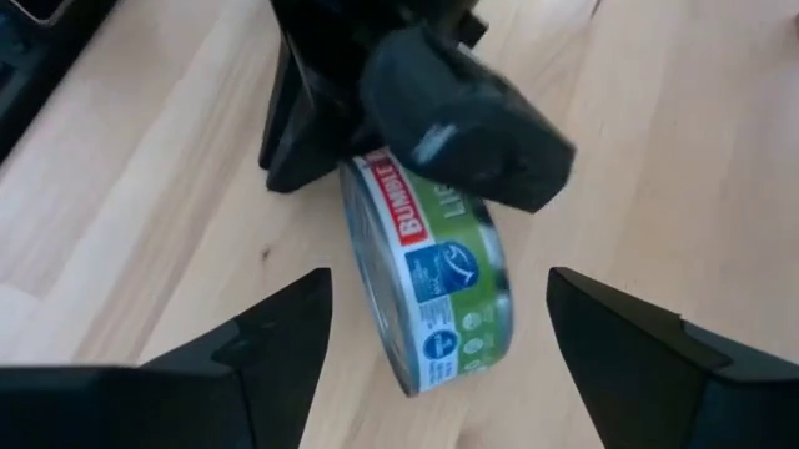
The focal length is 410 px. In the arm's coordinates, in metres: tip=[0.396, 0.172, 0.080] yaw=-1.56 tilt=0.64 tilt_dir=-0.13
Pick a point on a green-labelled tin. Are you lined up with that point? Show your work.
Green-labelled tin: pixel (426, 238)
Going straight down, the gripper lands at: (437, 293)
Offset right in the picture ≈ -0.003 m
Offset up in the picture ≈ 0.014 m
Picture right, in the arm's axes = (cos(yaw), sin(yaw)) = (cos(-1.56), sin(-1.56)) = (0.011, -1.000)
Picture up, in the arm's axes = (-sin(yaw), cos(yaw)) = (1.000, 0.011)
Move = offset right × picture right + offset up × picture up = -0.003 × (0.011, -1.000) + 0.014 × (1.000, 0.011) = (0.014, 0.003) m
Goal = tip + move = (0.396, 0.172) + (0.014, 0.003) = (0.410, 0.175) m
Distance to move = √(0.014² + 0.003²) = 0.014 m
Lined up (within 0.02 m)? 0.014 < 0.02, so yes
